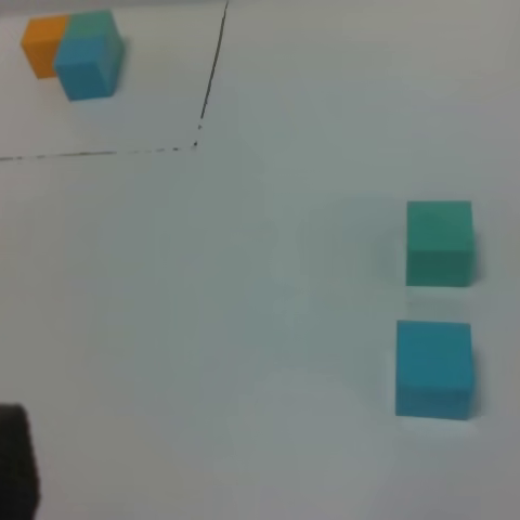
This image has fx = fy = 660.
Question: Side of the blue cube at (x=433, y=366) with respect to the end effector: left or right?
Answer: Right

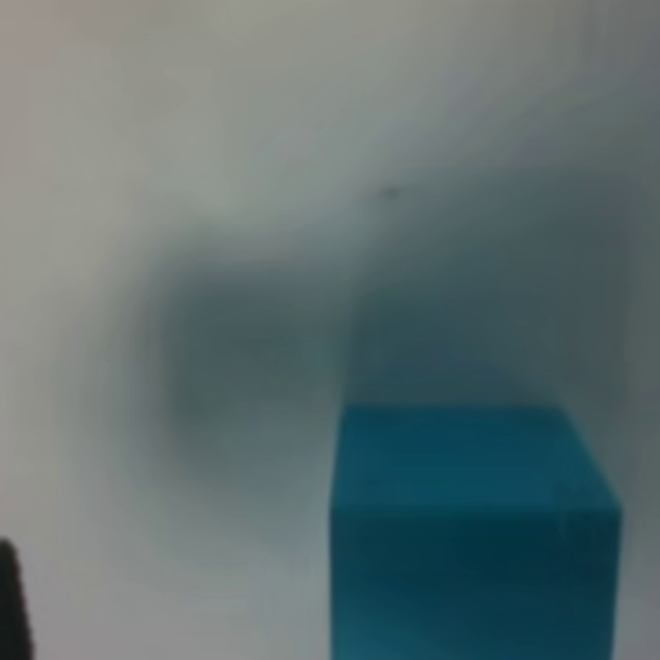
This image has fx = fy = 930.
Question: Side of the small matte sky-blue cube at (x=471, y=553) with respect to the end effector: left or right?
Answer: Right

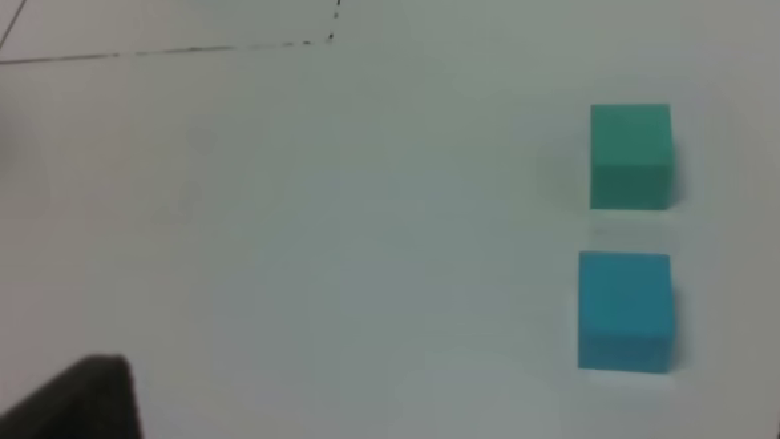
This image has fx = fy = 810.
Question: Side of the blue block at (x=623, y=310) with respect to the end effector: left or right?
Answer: Right

